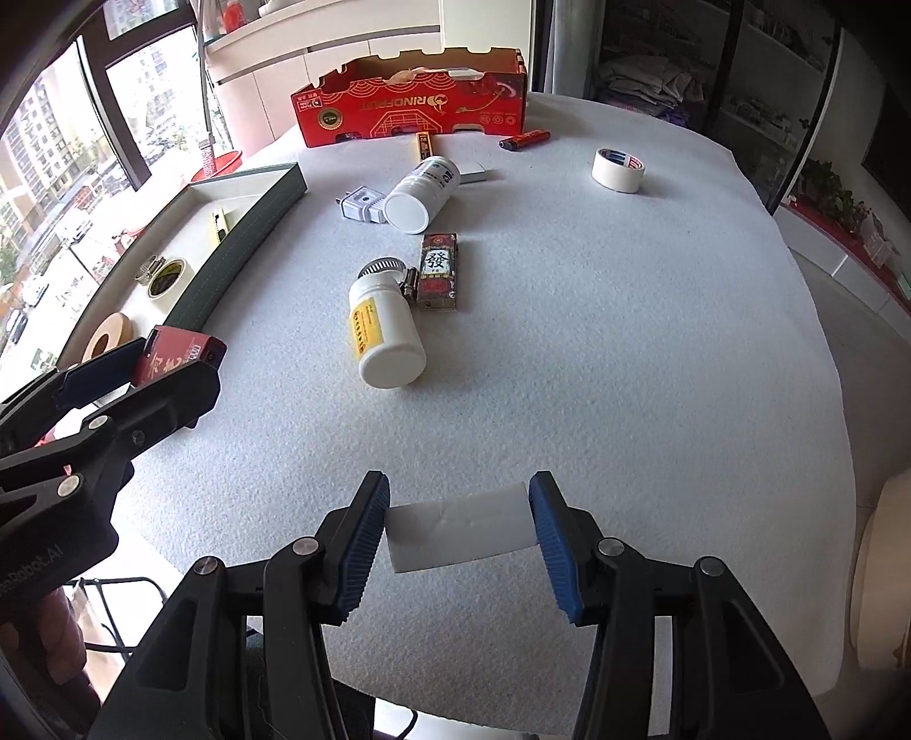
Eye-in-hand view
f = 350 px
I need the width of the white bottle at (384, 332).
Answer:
0.033 metres
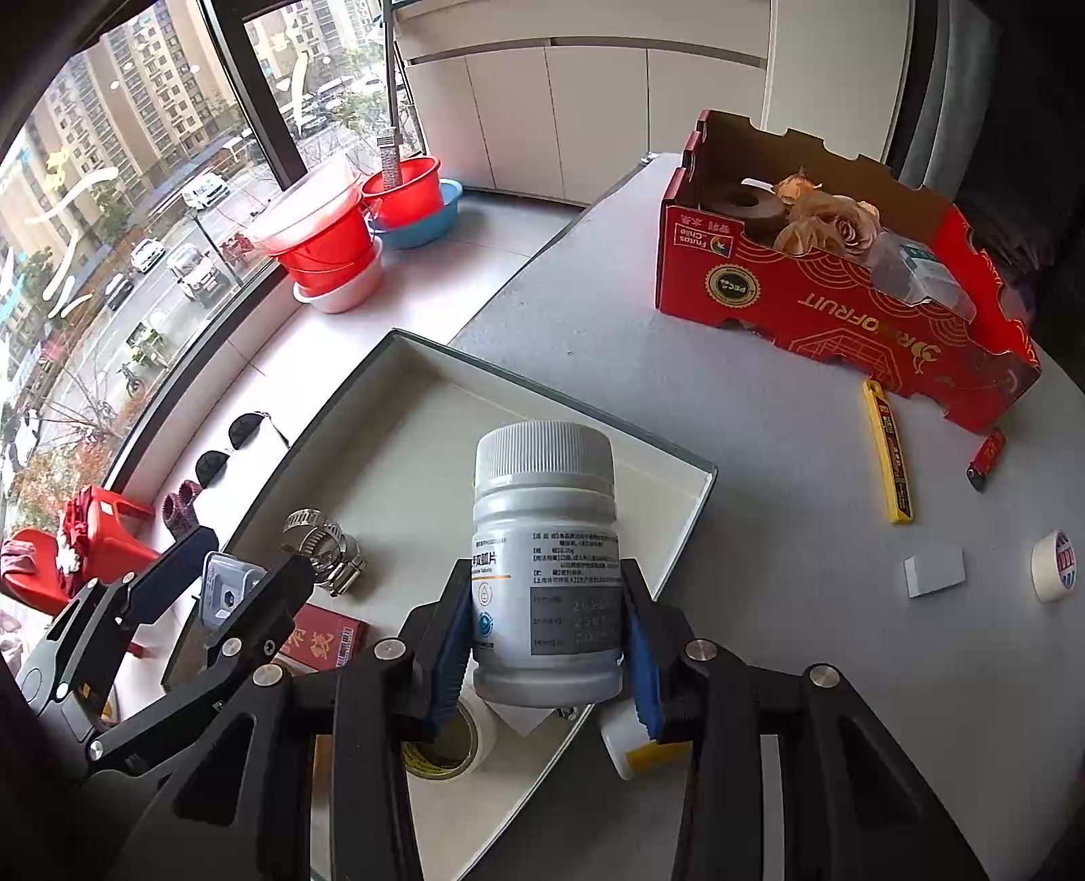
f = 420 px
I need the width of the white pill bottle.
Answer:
0.036 metres
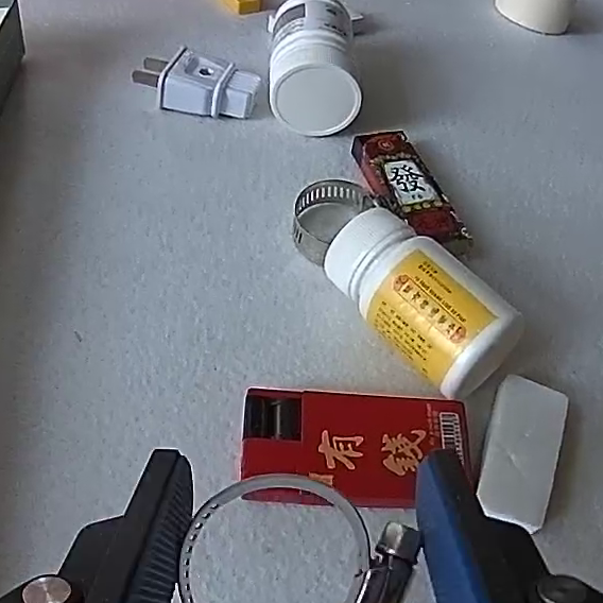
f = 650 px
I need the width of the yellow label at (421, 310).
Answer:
0.032 metres
